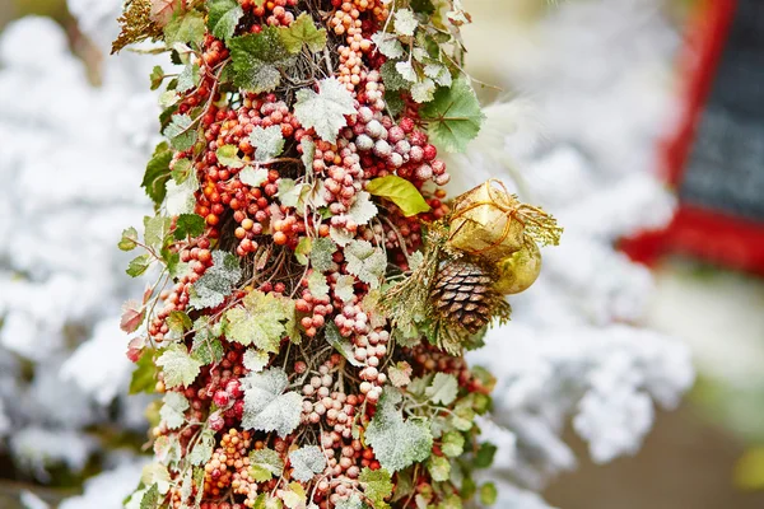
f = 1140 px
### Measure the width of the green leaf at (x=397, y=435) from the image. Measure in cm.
roughly 4.3 centimeters

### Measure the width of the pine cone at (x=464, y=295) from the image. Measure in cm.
roughly 3.6 centimeters

